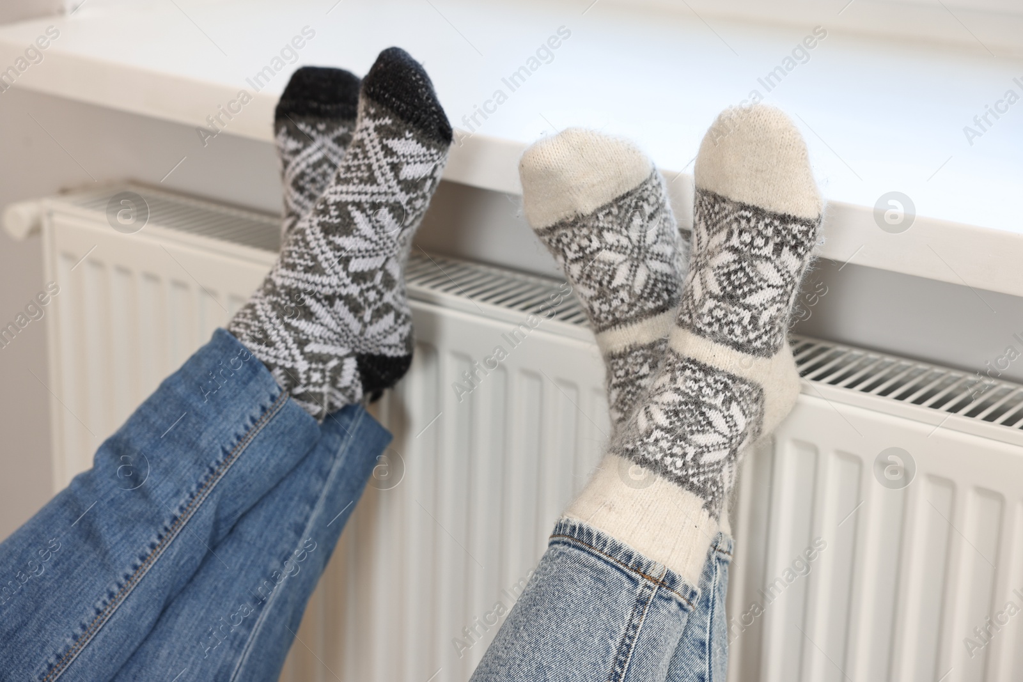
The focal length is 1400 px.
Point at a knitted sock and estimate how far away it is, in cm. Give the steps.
Location: (717, 344)
Edges: (652, 557), (782, 114)
Span in pixels = sqrt((782 - 652)**2 + (557 - 114)**2) = 462 px
True span ~ 32.0 cm
Distance = focal length * true span / span in pixels = 1400 * 32.0 / 462 = 97.0 cm
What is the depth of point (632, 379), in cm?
103.9
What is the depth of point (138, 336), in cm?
129.1
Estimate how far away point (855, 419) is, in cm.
97.2
